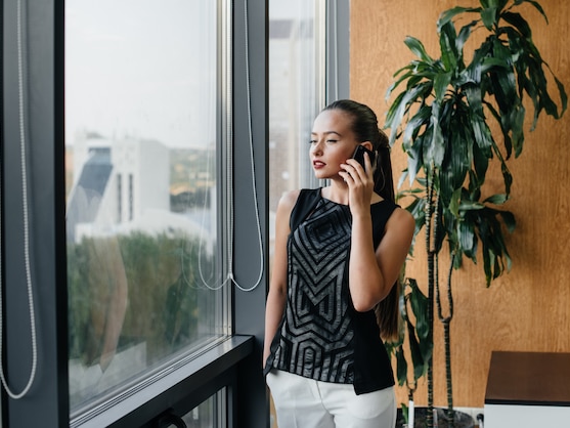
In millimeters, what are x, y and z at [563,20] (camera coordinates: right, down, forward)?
(1350, -935, 3716)

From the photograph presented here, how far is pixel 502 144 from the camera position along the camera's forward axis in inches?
150

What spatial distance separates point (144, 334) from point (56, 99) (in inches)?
34.6

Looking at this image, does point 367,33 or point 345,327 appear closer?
point 345,327

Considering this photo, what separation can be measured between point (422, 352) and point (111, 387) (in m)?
1.79

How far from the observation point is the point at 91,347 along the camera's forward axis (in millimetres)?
1831

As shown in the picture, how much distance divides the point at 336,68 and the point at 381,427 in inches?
106

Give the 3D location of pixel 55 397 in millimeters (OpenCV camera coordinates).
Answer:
(-435, 349, 1471)

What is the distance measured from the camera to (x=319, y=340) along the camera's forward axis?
1.75 m

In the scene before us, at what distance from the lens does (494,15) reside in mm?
3232

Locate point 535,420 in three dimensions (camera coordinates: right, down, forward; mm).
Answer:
(893, 734, 2732)

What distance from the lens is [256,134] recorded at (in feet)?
8.87

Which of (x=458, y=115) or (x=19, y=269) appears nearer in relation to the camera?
(x=19, y=269)

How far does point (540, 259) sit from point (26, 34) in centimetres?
296

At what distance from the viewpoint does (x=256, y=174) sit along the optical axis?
8.87ft

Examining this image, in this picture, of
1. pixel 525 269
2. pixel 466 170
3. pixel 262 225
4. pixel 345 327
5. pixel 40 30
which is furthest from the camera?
pixel 525 269

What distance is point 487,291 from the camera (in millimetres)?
3839

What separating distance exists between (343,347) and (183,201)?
2.76 ft

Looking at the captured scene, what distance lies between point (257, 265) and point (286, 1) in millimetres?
1297

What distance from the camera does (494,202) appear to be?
358 centimetres

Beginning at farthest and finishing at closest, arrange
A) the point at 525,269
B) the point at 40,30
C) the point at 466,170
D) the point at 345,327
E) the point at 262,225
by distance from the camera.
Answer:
the point at 525,269 > the point at 466,170 > the point at 262,225 > the point at 345,327 > the point at 40,30

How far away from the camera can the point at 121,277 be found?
6.53 ft
